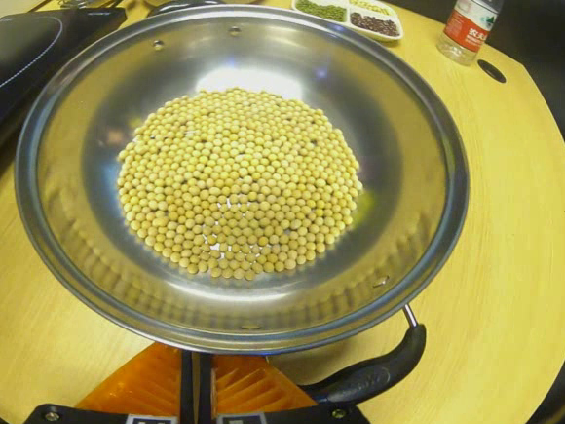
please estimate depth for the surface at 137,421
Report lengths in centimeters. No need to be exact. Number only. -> 6
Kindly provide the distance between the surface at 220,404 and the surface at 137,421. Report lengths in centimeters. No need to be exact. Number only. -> 3
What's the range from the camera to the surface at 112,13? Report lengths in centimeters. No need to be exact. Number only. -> 25
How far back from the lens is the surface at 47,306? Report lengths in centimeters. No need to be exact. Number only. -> 16
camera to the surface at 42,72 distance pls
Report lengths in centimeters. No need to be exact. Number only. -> 19
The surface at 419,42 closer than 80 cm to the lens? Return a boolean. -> true
